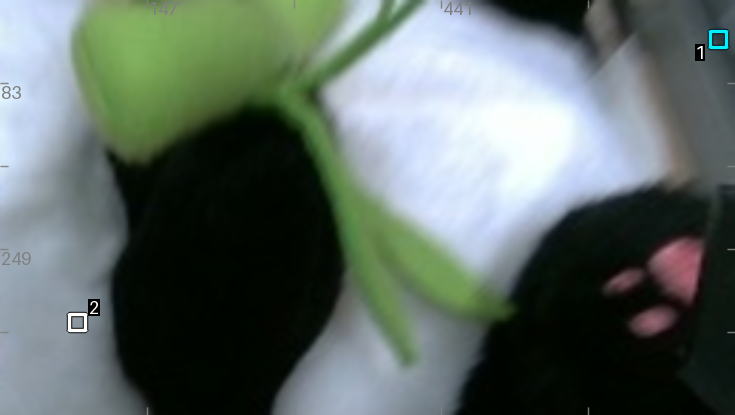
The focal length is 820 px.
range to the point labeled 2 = 0.143 meters
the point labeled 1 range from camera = 0.188 meters
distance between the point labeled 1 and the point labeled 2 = 0.147 meters
